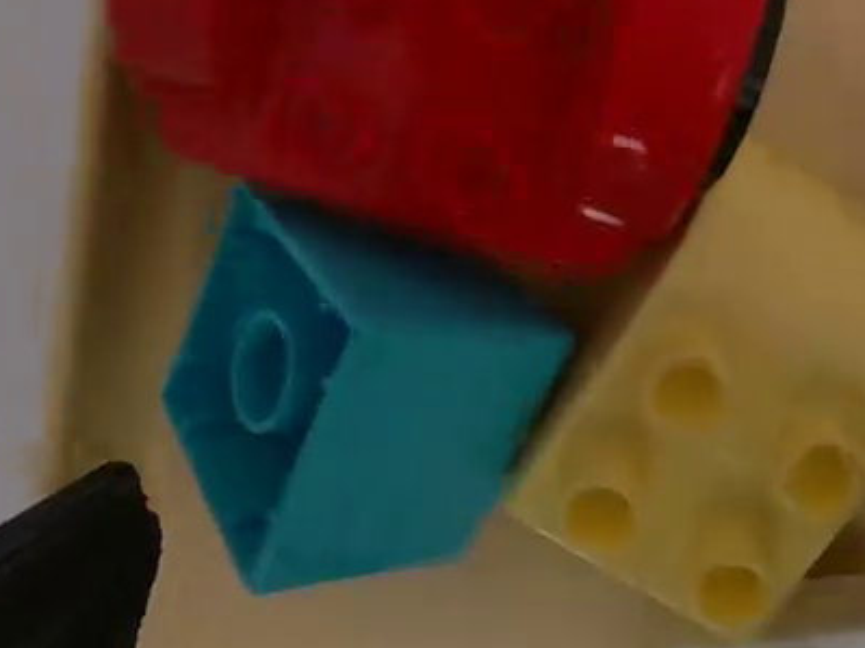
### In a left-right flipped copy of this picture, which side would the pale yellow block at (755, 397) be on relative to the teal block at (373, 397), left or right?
left

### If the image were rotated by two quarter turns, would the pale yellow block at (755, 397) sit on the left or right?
left

